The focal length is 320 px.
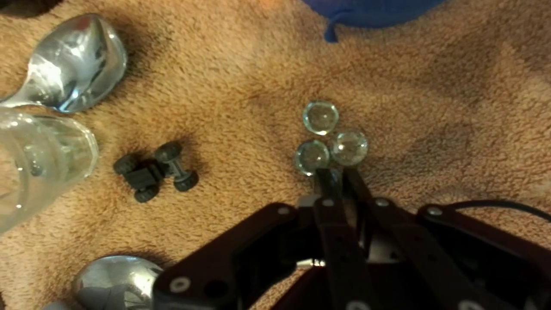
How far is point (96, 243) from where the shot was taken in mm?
181

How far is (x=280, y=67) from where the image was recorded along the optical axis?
163 mm

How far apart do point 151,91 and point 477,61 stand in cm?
17.1

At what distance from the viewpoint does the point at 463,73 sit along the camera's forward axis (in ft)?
0.55

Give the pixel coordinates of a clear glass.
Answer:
(47, 163)

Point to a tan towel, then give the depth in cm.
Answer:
(241, 128), 17.1 cm

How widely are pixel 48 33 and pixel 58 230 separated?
10.5 cm

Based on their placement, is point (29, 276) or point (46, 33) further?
point (29, 276)

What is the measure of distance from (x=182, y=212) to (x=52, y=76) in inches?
3.67

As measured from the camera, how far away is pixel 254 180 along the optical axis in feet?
0.58

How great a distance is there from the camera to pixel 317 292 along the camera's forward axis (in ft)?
0.28

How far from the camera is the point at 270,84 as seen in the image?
165mm

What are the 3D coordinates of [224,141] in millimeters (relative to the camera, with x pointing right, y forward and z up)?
(-29, 172, 8)

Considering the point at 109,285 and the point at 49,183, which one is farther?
the point at 109,285

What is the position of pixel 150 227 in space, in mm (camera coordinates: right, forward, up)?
(-72, 180, -41)

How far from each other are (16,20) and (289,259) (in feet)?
0.59

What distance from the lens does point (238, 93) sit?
0.16 meters

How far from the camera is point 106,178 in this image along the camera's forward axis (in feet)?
0.56

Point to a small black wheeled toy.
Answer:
[141,177]

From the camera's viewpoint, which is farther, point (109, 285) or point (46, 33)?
point (109, 285)
